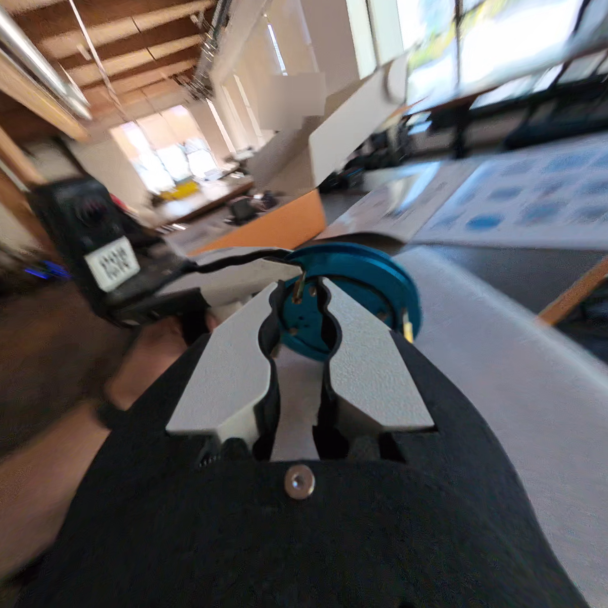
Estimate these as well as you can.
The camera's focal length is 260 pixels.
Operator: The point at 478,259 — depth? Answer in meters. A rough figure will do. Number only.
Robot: 0.29
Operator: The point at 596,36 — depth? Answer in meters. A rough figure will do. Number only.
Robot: 0.95
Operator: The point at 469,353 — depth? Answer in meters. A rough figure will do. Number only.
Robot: 0.20
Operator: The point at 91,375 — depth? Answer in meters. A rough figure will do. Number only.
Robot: 1.87
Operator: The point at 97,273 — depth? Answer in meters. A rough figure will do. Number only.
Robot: 0.19
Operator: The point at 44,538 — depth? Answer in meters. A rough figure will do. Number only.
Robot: 0.22
